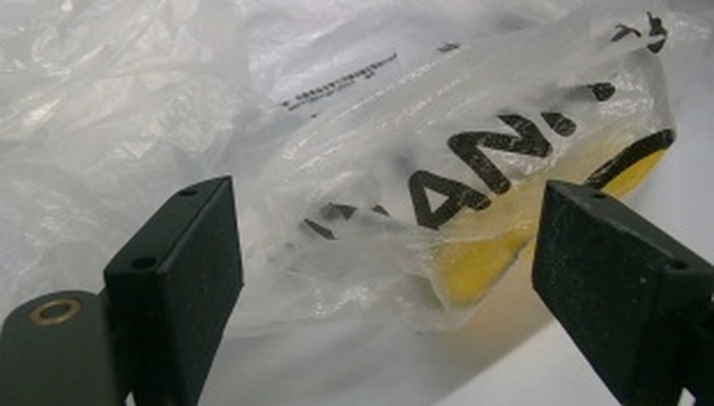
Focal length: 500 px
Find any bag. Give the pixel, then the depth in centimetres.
column 466, row 192, 13.7 cm

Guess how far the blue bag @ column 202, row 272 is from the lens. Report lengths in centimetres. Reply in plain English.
I can't see the blue bag here.

